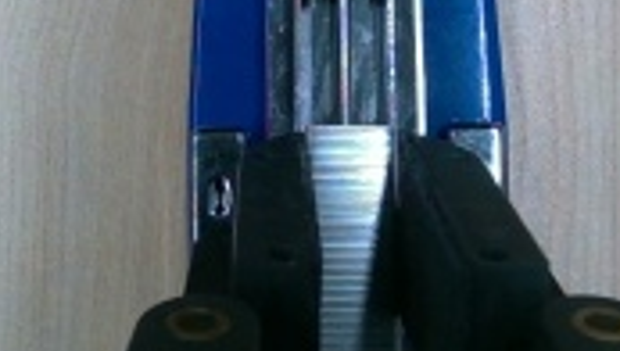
the spot at <464, 205> depth (from camera) (cm) = 8.5
depth difference (the spot at <245, 48> farther than the spot at <274, 316>) (cm) = 6.2
proximity winner the spot at <353, 302> vs the spot at <517, 34> = spot at <353, 302>
the spot at <302, 256> camera distance (cm) = 7.5
